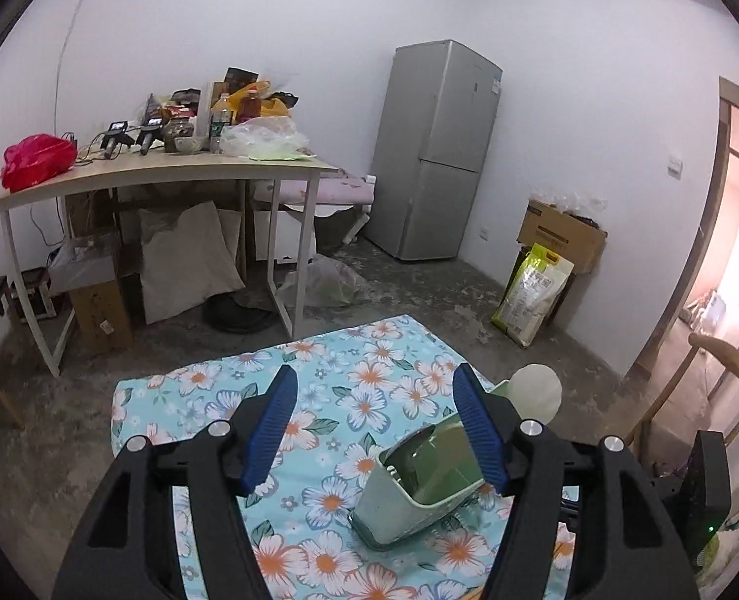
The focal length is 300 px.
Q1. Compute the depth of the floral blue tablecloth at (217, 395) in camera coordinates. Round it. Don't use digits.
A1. Thirty-four centimetres.

